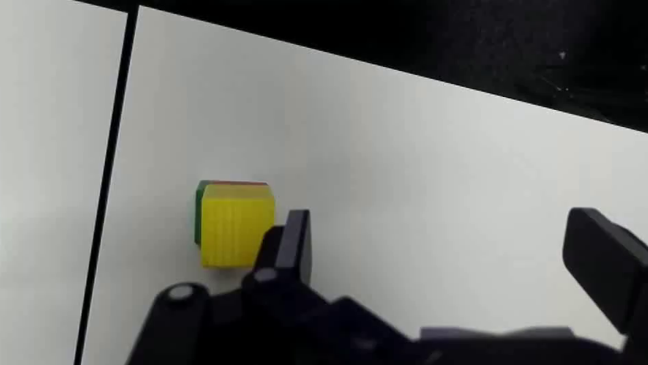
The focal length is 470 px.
the spot at pixel 53,99 distance to camera (mm) = 431
camera range to the spot at pixel 190,163 (mm) = 461
camera distance the spot at pixel 535,99 minus the spot at pixel 420,224 (mm) = 895
